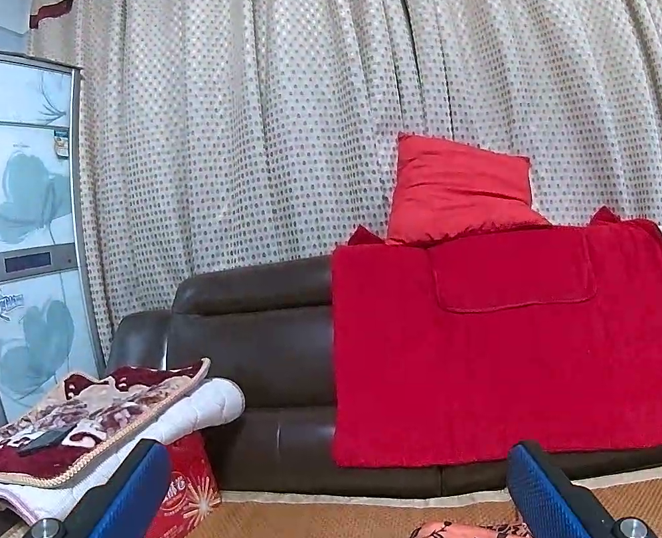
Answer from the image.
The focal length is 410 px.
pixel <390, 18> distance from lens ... 103.8 cm
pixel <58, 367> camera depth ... 110.6 cm
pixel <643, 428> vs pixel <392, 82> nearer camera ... pixel <643, 428>
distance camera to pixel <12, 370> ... 91.0 cm
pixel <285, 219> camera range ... 120.7 cm
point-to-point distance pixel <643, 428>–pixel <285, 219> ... 109.4 cm
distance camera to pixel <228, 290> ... 106.8 cm
